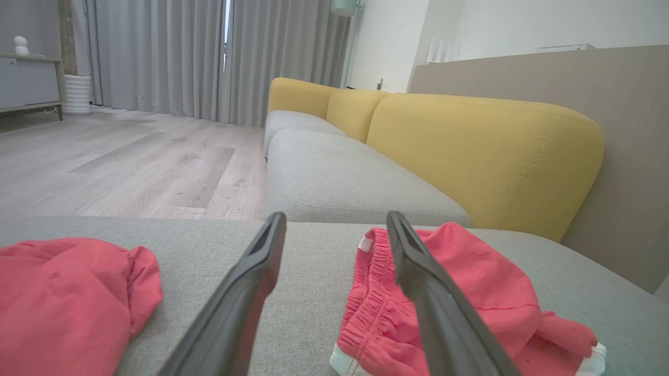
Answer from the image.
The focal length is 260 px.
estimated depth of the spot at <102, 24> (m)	2.61
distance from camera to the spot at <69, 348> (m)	0.14
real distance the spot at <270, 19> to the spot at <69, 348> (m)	3.72
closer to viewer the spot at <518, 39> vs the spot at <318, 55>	spot at <518, 39>
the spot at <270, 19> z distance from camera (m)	3.02
